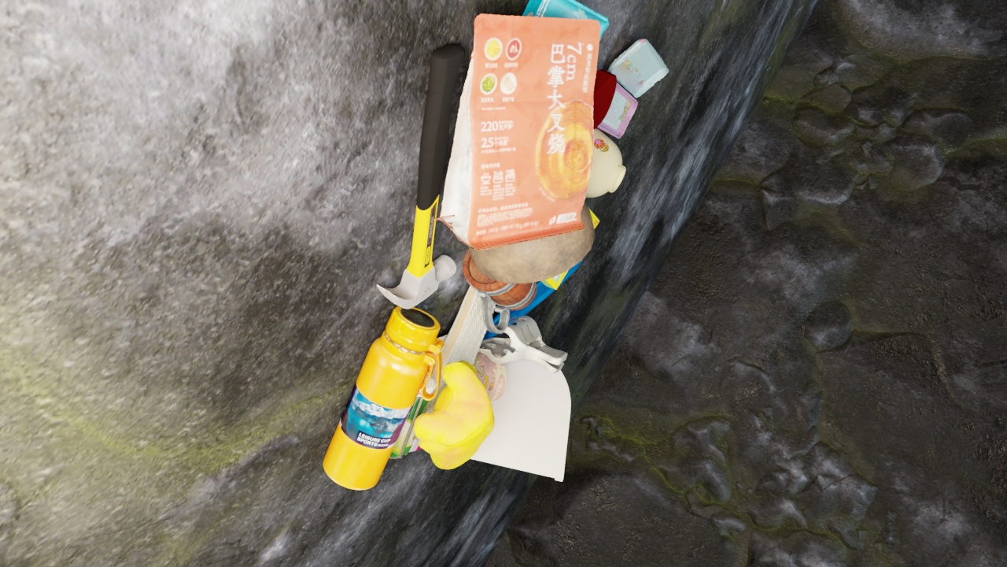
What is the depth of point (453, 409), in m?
0.95
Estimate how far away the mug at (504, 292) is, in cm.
101.2
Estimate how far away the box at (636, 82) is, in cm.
117.2
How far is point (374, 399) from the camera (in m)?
0.85
